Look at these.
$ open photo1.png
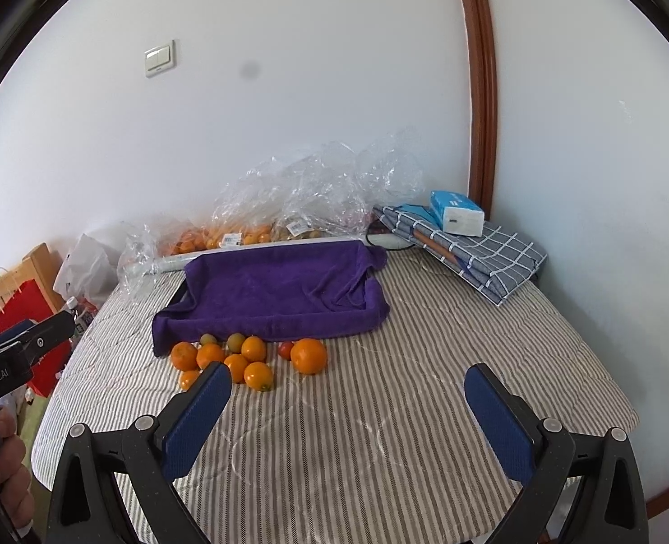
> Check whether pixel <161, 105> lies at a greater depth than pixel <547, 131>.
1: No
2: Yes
2
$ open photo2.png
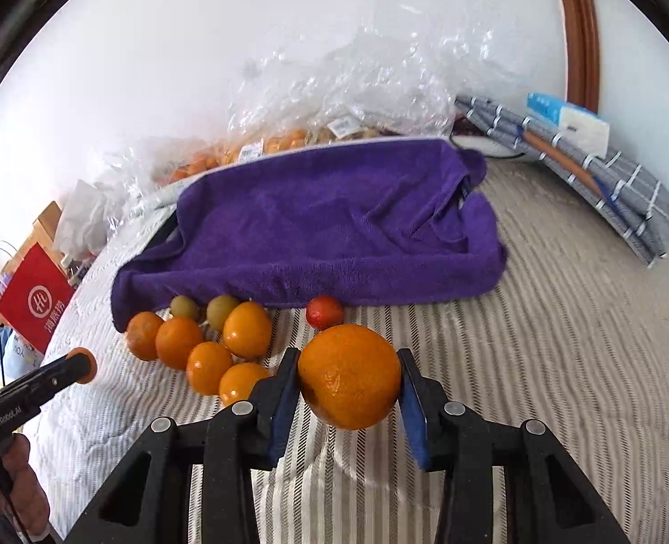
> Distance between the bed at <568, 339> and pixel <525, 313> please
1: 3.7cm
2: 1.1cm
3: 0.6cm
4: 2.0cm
1
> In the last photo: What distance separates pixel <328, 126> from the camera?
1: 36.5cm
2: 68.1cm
1
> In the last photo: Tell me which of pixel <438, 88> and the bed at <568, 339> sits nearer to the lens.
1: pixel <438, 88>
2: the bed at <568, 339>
2
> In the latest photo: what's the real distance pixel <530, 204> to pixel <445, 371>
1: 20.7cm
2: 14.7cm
1
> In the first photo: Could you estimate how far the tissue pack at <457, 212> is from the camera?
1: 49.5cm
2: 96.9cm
1
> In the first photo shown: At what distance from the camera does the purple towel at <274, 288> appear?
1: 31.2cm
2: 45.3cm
2
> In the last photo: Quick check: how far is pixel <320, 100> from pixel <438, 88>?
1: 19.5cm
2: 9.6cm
1
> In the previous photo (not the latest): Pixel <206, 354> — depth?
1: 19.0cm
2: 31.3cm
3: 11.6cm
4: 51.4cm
2
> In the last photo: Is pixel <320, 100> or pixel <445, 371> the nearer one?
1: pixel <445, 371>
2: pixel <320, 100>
1
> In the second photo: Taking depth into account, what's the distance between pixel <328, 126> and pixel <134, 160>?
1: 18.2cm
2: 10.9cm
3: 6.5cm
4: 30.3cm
4
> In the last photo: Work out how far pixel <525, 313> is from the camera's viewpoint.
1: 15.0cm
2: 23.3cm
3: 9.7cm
1
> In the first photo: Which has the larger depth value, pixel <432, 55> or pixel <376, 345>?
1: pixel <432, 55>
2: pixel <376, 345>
1
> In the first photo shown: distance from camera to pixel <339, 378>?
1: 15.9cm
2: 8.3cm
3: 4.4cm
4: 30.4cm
4
